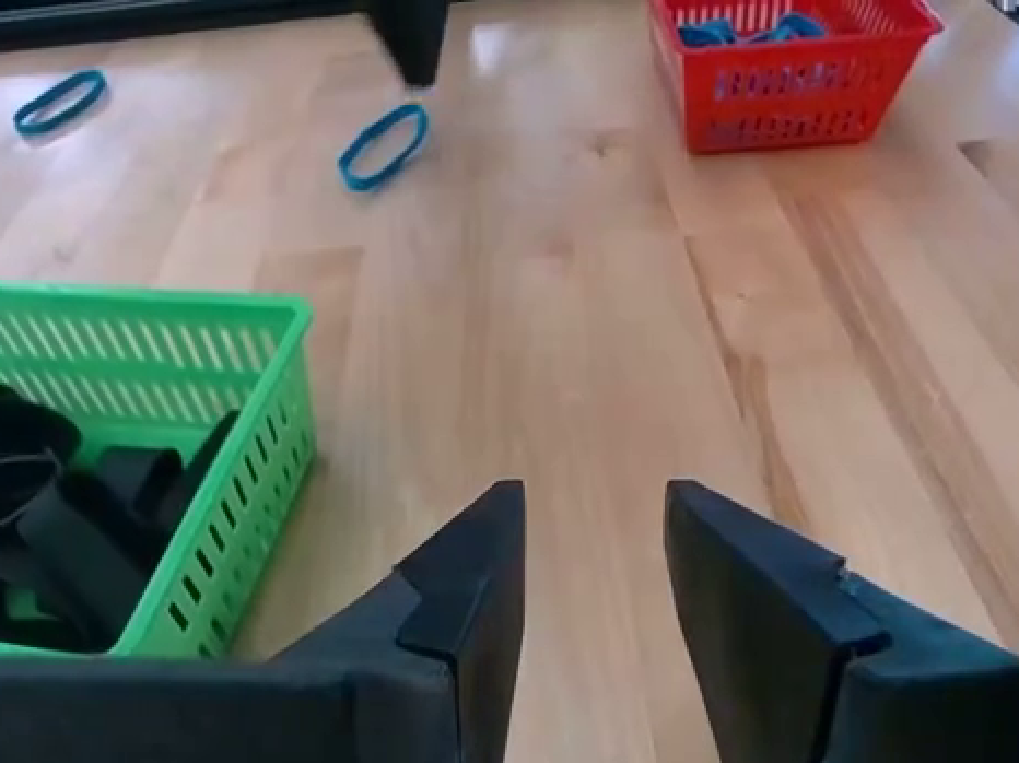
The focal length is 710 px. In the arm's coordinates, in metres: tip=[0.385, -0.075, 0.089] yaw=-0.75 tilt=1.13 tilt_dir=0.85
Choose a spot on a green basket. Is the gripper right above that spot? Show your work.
Green basket: pixel (243, 545)
Spot straight below the gripper: (601, 739)
Error right in the picture ≈ -0.093 m
Error up in the picture ≈ 0.043 m
Picture right, in the arm's axes = (cos(yaw), sin(yaw)) = (cos(-0.75), sin(-0.75)) = (0.732, -0.682)
Picture up, in the arm's axes = (-sin(yaw), cos(yaw)) = (0.682, 0.732)
Move = error right * picture right + error up * picture up = -0.093 * (0.732, -0.682) + 0.043 * (0.682, 0.732) = (-0.039, 0.095) m
Target = tip + move = (0.385, -0.075) + (-0.039, 0.095) = (0.346, 0.020) m
Length of the move = sqrt((-0.039)^2 + 0.095^2) = 0.103 m
Lined up (within 0.02 m)? 0.103 >= 0.02, so no
